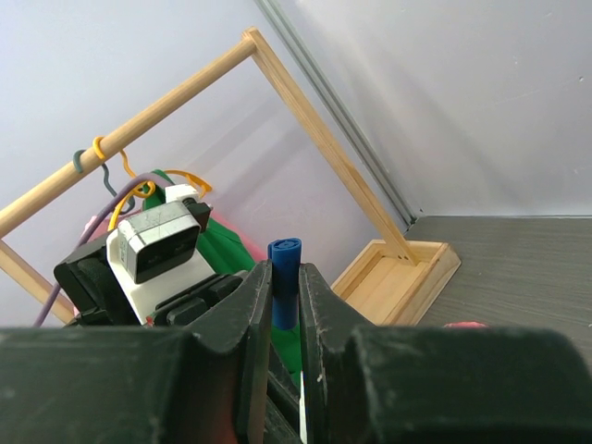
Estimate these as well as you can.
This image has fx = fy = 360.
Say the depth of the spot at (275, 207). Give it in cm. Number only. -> 84.9
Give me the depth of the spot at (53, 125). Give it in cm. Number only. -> 66.1
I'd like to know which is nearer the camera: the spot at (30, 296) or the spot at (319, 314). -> spot at (319, 314)
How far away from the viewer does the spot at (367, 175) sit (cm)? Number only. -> 96.1
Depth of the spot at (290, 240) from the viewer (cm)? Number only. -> 14.5
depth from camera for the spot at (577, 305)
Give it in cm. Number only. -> 49.8
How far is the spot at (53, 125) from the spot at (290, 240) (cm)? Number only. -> 70.2
